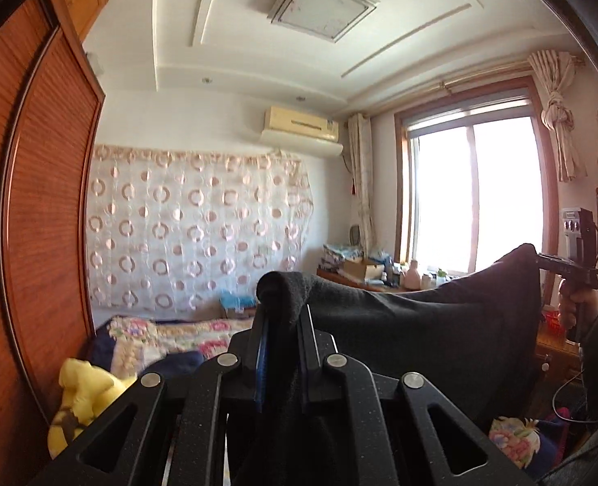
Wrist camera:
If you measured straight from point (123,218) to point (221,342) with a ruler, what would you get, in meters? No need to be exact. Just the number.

1.35

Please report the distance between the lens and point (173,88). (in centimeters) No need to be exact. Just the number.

184

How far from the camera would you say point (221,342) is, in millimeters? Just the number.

1264

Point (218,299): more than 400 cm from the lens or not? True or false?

false

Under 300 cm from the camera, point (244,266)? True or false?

true

